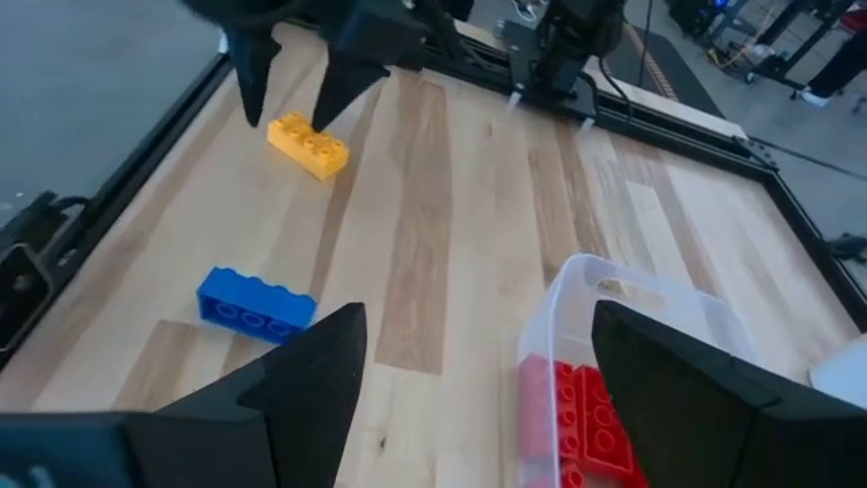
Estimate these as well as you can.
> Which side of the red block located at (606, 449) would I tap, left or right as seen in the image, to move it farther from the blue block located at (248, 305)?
left
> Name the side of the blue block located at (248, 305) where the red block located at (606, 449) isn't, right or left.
left
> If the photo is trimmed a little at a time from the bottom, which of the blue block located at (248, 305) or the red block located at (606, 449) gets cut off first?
the red block
